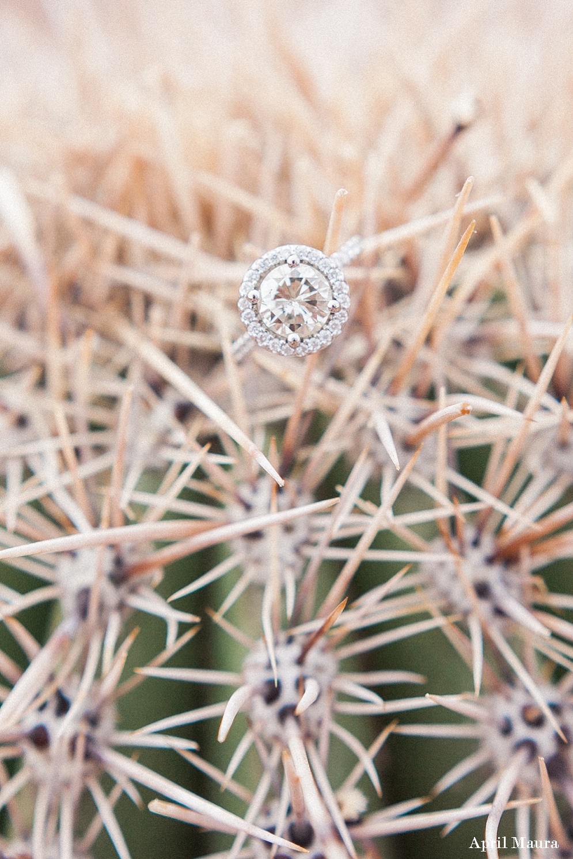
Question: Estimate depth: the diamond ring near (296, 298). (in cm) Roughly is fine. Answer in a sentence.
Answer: The distance between the lens and the diamond ring near (296, 298) is 8 centimeters.

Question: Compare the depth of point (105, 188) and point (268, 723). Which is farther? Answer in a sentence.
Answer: Given point (105, 188) and point (268, 723), the farther one from the lens is point (105, 188).

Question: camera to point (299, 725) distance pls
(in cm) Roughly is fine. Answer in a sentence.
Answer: In this image, the depth of point (299, 725) is roughly 8 centimeters.

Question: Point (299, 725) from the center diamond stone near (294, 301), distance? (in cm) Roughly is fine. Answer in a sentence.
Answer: The distance of point (299, 725) from the center diamond stone near (294, 301) is about 4 centimeters.

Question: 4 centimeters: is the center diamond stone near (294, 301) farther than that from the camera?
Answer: Yes

